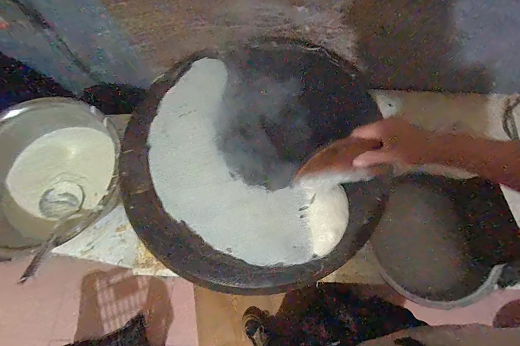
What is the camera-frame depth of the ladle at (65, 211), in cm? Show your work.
Edge pixels: (84, 192), (18, 283)
Real span across the view: about 30.0 cm
Apparent span = sqrt((84 - 18)^2 + (283 - 192)^2) = 112 px
Focal length: about 260 px
Distance = focal length * real span / apparent span = 260 * 30.0 / 112 = 69.6 cm
